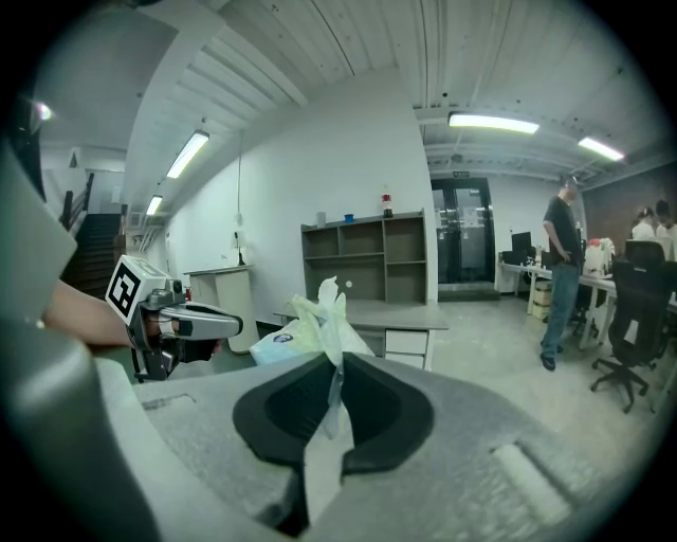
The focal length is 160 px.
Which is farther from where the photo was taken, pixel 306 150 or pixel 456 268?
pixel 456 268

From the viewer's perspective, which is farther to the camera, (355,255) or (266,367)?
(355,255)

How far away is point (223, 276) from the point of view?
1156mm

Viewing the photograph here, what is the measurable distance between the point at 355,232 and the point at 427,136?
7.372 feet

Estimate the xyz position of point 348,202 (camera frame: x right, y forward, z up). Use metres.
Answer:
(0.066, 1.164, 0.525)

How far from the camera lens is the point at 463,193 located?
2866mm

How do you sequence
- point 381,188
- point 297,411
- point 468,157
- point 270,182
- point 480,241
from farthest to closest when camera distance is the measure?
1. point 480,241
2. point 468,157
3. point 270,182
4. point 381,188
5. point 297,411

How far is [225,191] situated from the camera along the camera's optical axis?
1755 millimetres

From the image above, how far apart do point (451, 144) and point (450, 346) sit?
296.3 centimetres

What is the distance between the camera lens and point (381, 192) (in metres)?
1.07

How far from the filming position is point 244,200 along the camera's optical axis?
1.61m

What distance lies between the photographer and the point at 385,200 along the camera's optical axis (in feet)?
3.23

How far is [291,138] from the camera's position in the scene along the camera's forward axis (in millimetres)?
1294

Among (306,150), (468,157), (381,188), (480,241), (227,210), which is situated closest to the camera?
(381,188)

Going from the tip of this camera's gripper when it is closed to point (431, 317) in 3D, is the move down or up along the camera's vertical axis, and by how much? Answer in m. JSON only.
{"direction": "down", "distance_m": 0.189}

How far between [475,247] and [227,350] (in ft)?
15.21

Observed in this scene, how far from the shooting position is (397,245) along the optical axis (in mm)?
1082

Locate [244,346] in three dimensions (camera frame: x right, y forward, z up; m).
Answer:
(-0.861, 1.244, -0.683)

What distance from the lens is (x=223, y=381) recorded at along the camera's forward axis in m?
0.05

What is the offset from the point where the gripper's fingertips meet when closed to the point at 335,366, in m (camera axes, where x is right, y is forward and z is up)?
(0.004, -0.005, -0.013)

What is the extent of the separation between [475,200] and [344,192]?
3.56 metres

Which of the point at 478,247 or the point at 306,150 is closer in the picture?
the point at 306,150

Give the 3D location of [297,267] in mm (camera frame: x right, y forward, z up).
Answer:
(-380, 1410, 36)

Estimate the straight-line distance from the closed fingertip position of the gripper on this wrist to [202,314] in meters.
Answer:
0.17

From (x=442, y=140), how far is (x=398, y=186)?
204.6 centimetres

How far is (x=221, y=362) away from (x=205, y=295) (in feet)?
2.53

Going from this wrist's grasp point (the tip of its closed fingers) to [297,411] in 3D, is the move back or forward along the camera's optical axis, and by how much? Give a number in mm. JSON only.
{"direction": "back", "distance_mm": 40}
